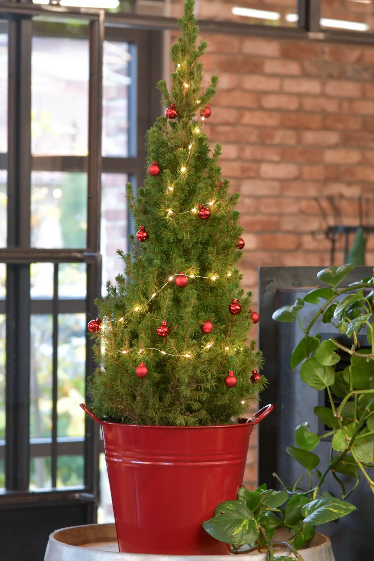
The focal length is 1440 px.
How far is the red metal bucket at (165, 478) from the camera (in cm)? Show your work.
Endpoints: (80, 406), (272, 406)
Physical size ~ 32.7 cm
Size in the image = 272 - 80 = 192 px
Depth = focal length * physical size / size in the image = 1440 * 32.7 / 192 = 245.3 cm
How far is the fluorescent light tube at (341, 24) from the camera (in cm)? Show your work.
Endpoints: (320, 22), (369, 28)
Physical size ~ 15.0 cm
Size in the image = sqrt((369 - 320)**2 + (28 - 22)**2) = 49 px
Depth = focal length * physical size / size in the image = 1440 * 15.0 / 49 = 440.8 cm
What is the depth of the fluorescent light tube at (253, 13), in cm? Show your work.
Endpoints: (231, 10), (280, 17)
Physical size ~ 15.9 cm
Size in the image = sqrt((280 - 231)**2 + (17 - 10)**2) = 49 px
Depth = focal length * physical size / size in the image = 1440 * 15.9 / 49 = 467.3 cm
